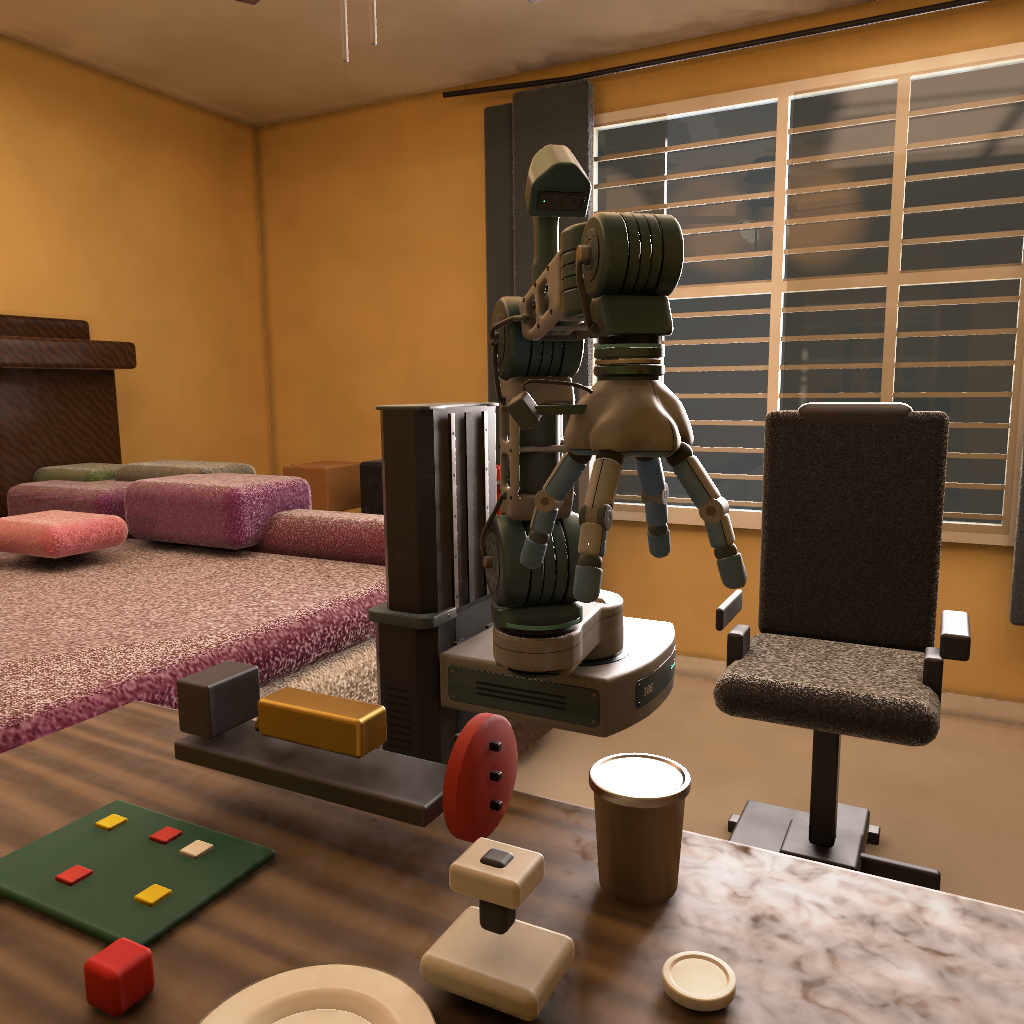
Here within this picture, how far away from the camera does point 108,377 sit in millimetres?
3490

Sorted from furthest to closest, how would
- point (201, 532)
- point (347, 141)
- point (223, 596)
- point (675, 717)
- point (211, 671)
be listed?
point (347, 141)
point (675, 717)
point (201, 532)
point (223, 596)
point (211, 671)

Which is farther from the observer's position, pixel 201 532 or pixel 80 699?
pixel 201 532

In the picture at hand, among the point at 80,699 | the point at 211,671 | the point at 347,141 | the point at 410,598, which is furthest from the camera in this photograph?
the point at 347,141

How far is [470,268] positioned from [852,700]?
273.7 cm

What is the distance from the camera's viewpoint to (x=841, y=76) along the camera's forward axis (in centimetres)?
301.7

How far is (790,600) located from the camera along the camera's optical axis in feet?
7.39

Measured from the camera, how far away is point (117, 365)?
336.8 centimetres

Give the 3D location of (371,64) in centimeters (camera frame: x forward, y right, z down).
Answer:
(351.5, -59.2, -188.6)

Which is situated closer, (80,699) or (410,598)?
(410,598)

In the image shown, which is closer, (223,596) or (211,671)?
(211,671)

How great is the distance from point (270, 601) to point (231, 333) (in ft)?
8.72

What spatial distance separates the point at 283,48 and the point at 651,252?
3301mm

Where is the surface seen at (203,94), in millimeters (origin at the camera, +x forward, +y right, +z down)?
(3850, -1424, -1927)

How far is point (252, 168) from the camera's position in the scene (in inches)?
170.79

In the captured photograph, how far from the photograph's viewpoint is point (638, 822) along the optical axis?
0.74 m

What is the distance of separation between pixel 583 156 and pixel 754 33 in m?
0.77

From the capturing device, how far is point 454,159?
3833mm

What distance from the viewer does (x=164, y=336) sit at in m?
3.92

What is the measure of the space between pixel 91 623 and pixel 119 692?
453mm

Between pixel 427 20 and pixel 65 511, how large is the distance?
85.74 inches

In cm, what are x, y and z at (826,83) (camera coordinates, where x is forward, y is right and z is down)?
(304.2, 114.7, -156.3)

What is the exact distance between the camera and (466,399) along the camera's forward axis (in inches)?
156.57
